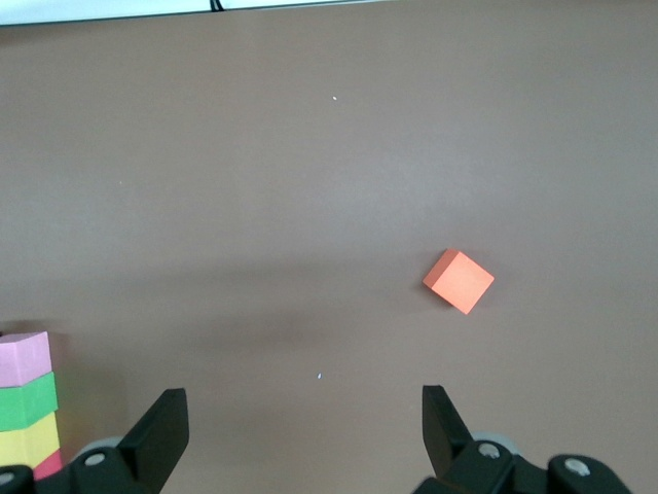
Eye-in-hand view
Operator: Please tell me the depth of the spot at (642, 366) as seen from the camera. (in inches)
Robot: Roughly 23.0 in.
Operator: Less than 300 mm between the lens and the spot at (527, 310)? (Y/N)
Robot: N.
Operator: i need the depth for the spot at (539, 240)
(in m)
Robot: Roughly 0.577 m.
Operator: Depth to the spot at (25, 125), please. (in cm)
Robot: Roughly 58.5 cm.
